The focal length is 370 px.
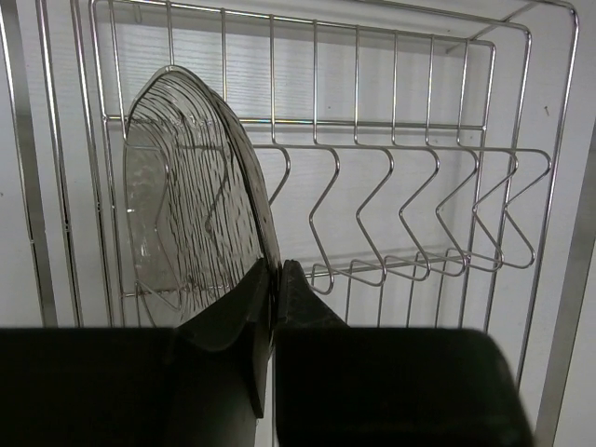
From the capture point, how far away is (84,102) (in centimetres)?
22.0

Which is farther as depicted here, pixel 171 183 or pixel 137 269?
pixel 137 269

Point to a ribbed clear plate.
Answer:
(186, 205)

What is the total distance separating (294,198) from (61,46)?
174mm

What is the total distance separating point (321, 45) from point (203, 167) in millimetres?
149

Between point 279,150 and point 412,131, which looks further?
point 412,131

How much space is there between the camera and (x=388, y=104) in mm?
286

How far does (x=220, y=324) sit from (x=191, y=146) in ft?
0.364

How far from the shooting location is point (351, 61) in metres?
0.269

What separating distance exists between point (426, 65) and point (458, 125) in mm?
58

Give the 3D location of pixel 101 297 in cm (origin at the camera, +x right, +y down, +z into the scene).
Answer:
(-13.0, 4.8, 24.9)

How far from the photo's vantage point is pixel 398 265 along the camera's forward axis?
1.061ft

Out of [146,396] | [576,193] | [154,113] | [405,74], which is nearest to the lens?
[146,396]

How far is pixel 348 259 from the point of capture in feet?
1.002

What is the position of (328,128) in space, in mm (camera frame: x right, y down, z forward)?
(28, -74, 274)

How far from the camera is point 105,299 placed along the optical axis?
0.250m

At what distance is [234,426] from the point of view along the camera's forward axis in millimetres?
71

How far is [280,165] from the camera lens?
269mm
